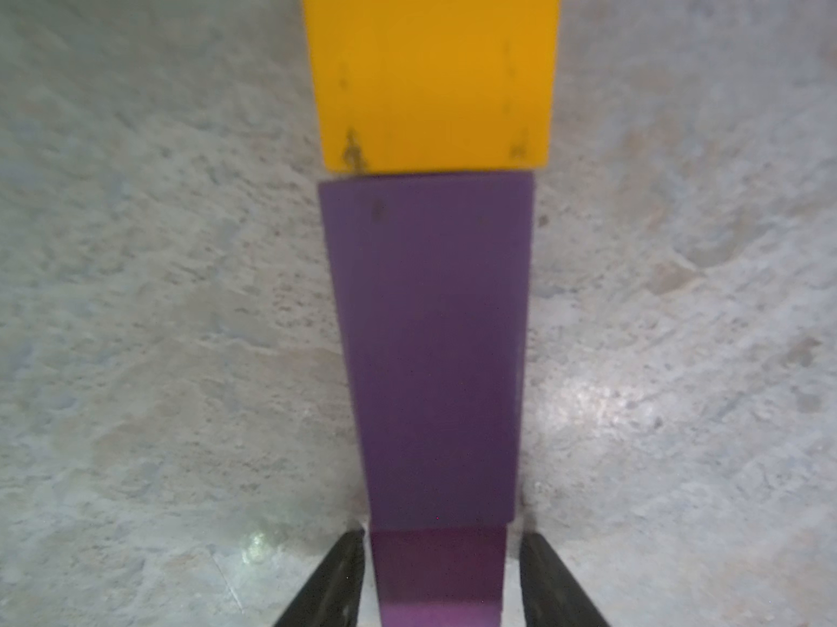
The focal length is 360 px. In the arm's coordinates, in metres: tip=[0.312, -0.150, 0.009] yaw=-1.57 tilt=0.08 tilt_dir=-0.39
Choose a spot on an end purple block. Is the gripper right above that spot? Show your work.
End purple block: at (440, 583)
Where the gripper would land: (444, 546)
Error right in the image ≈ -0.001 m
Error up in the image ≈ 0.007 m, after correcting for the viewing angle (in raw pixels, the point is below the landing spot)
Image right, in the arm's axes = (cos(yaw), sin(yaw)) = (cos(-1.57), sin(-1.57)) = (0.001, -1.000)
Image up, in the arm's axes = (-sin(yaw), cos(yaw)) = (1.000, 0.001)
Move = error right × image right + error up × image up = -0.001 × (0.001, -1.000) + 0.007 × (1.000, 0.001) = (0.007, 0.001) m
New position = tip + move = (0.312, -0.150) + (0.007, 0.001) = (0.319, -0.149) m
Length of the move = √(0.007² + 0.001²) = 0.007 m
Lined up (within 0.02 m)? 0.007 < 0.02, so yes
